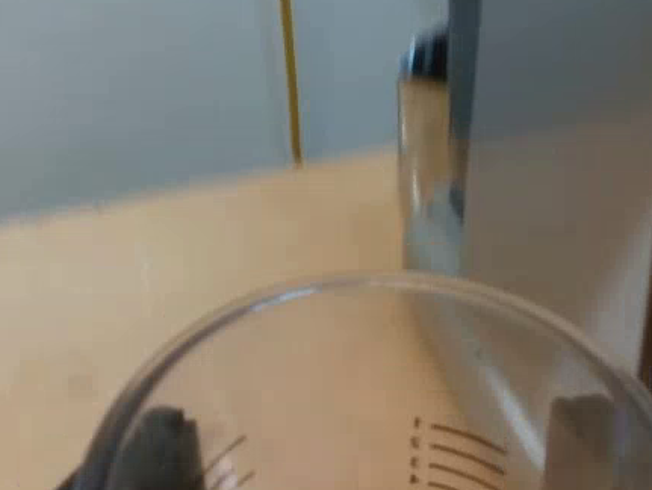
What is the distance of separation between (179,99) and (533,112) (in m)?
0.77

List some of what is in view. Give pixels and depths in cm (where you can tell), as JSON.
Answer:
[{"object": "coffee machine", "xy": [561, 155], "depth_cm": 24.5}, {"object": "yellow cable", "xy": [286, 34]}, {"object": "measuring glass", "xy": [380, 381]}]

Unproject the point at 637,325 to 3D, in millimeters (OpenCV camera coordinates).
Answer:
(76, 20, 223)

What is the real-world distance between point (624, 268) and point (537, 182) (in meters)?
0.05

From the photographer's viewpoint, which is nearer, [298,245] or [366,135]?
[298,245]

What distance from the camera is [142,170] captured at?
40.49 inches

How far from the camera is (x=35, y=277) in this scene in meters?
0.47

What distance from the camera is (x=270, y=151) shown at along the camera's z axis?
1.06 m

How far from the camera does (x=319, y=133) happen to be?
42.01 inches

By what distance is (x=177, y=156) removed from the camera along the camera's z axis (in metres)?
1.03

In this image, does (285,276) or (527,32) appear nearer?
(527,32)

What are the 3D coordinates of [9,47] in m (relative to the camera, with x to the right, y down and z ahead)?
(-0.307, -0.192, 0.911)

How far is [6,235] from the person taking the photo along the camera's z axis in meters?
0.50

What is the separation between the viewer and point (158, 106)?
988mm

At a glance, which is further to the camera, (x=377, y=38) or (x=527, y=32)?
(x=377, y=38)

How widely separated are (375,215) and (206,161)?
0.58 metres

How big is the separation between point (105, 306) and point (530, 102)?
0.26m

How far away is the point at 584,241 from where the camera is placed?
24.1cm
